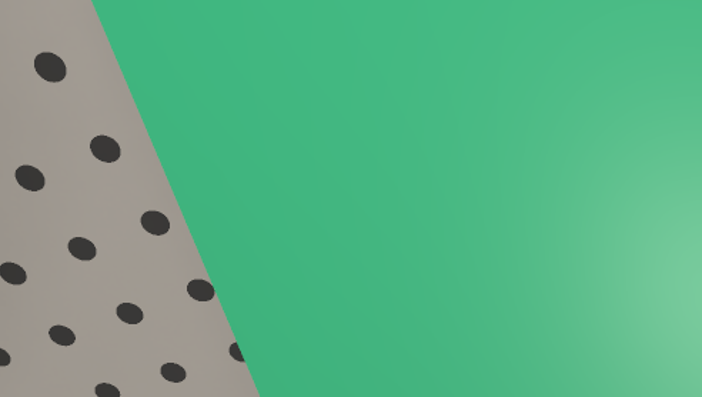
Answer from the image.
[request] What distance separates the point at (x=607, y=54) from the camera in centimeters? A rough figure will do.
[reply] approx. 8 cm
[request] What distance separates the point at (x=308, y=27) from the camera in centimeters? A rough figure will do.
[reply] approx. 9 cm
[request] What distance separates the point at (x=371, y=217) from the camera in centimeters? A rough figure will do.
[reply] approx. 10 cm
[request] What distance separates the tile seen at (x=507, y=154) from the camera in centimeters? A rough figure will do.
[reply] approx. 9 cm
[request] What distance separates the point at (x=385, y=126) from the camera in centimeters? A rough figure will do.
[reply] approx. 9 cm
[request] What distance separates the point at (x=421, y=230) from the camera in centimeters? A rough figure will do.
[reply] approx. 10 cm
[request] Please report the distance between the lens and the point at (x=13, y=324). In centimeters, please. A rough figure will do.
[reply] approx. 12 cm
